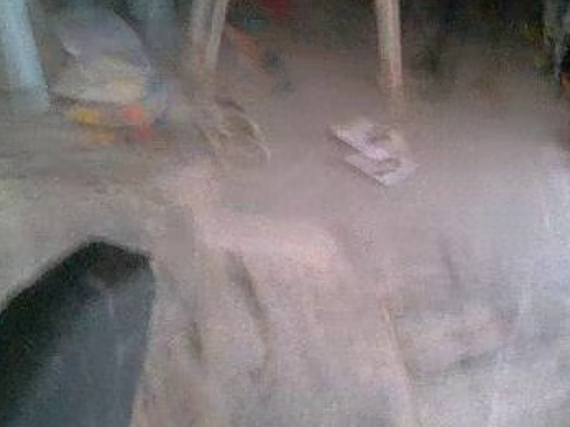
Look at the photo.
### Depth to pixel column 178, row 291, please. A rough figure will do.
It's roughly 46 in from the lens.

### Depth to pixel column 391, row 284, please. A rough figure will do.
It's roughly 48 in from the lens.

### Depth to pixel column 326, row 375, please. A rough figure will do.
It's roughly 41 in from the lens.

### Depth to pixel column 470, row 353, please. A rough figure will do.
It's roughly 44 in from the lens.

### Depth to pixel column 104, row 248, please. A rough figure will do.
It's roughly 3 in from the lens.

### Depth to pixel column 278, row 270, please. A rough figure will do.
It's roughly 48 in from the lens.

